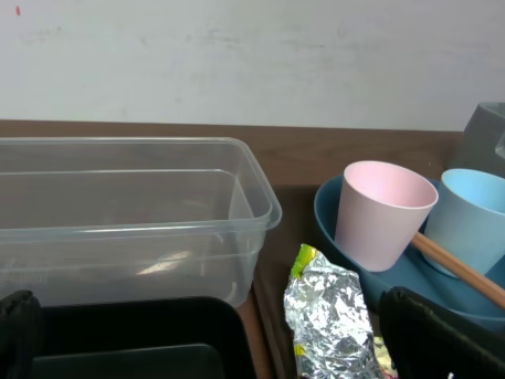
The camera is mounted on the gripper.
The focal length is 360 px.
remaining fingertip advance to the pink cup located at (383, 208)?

172 millimeters

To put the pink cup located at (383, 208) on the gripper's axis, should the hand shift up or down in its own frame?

down

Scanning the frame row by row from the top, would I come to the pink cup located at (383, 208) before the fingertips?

yes

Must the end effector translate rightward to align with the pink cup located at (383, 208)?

yes

